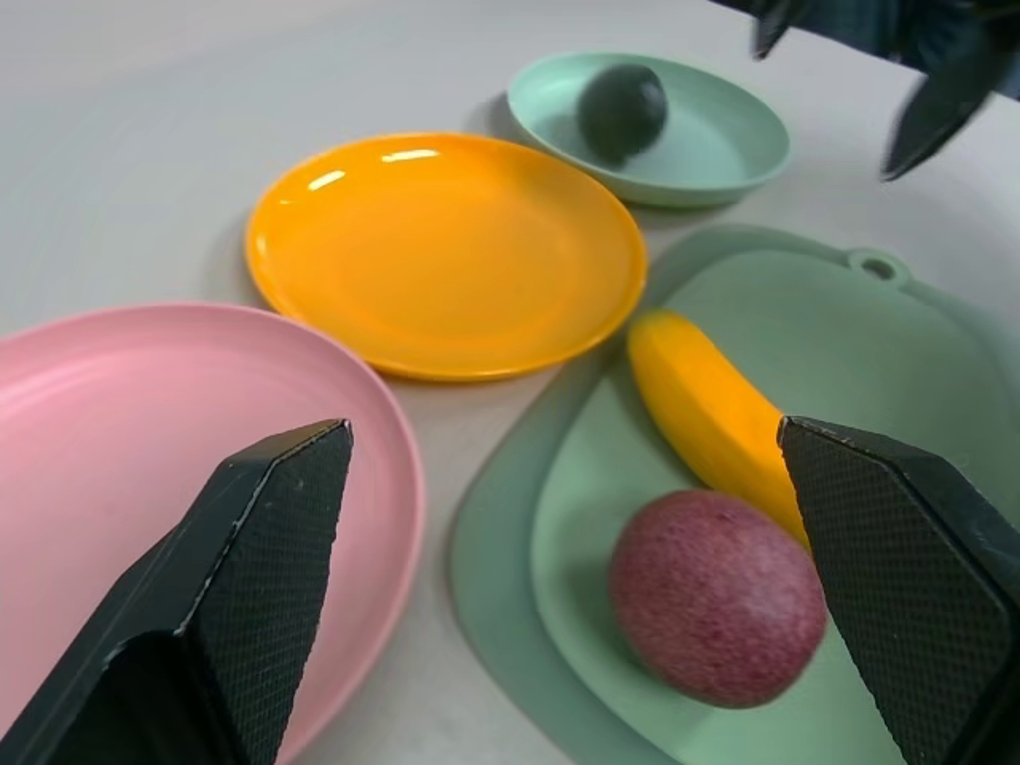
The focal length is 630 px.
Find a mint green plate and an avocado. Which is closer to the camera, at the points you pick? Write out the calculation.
Mint green plate: at (725, 152), depth ≈ 43.0 cm
Avocado: at (620, 109), depth ≈ 37.9 cm
Compare the depths: 37.9 < 43.0
Closer to the camera: avocado
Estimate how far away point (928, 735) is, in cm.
6.4
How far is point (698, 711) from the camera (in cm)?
18.4
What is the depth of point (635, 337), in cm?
25.8
